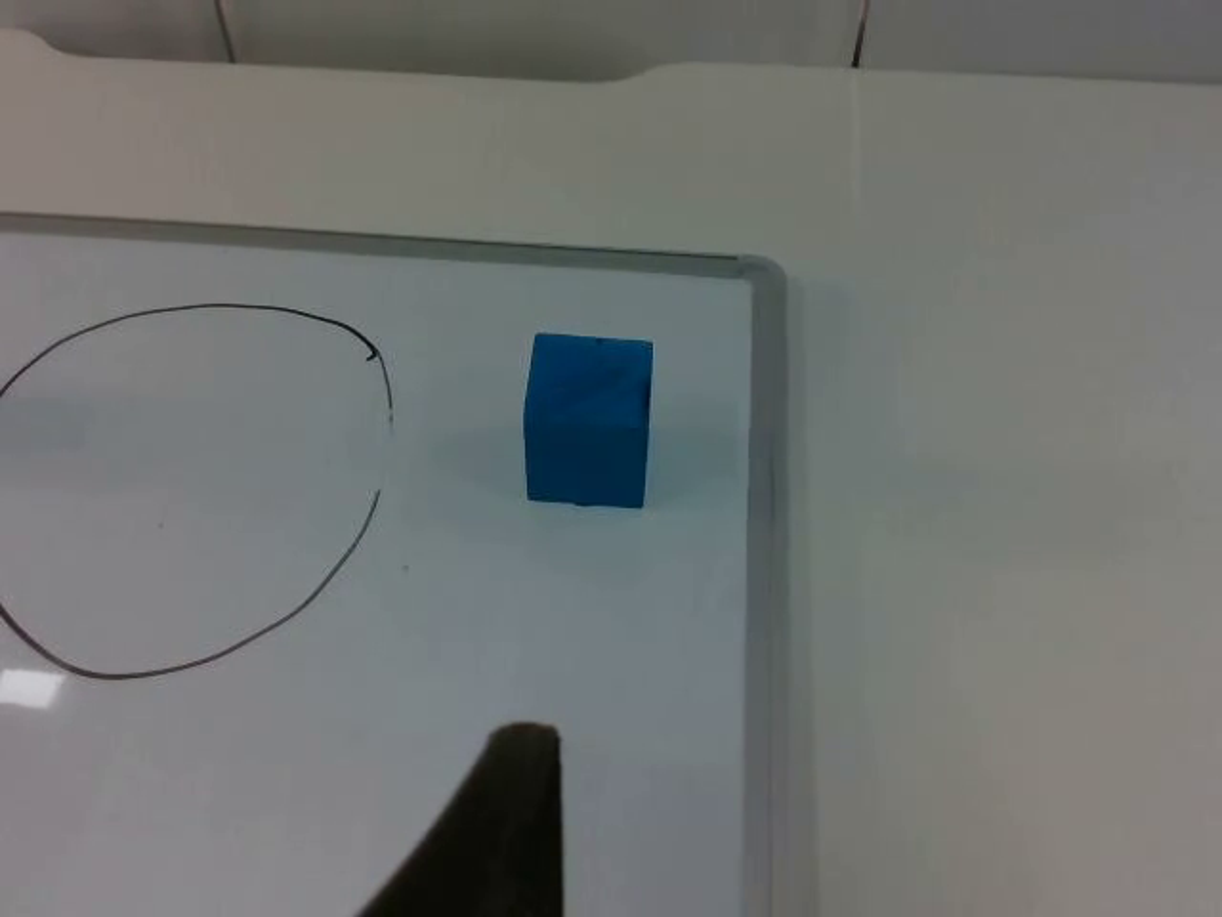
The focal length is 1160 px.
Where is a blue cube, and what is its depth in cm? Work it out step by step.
Location: (587, 386)
Opposite edges: (582, 505), (590, 337)
Size in the image = √((590 − 582)² + (505 − 337)²) = 168 px
Real size ≈ 6.8 cm
Depth = focal length × real size / size in the image = 1160 × 6.8 / 168 = 47.0 cm
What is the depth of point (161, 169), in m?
0.637
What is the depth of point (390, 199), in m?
0.622
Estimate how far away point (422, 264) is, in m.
0.580
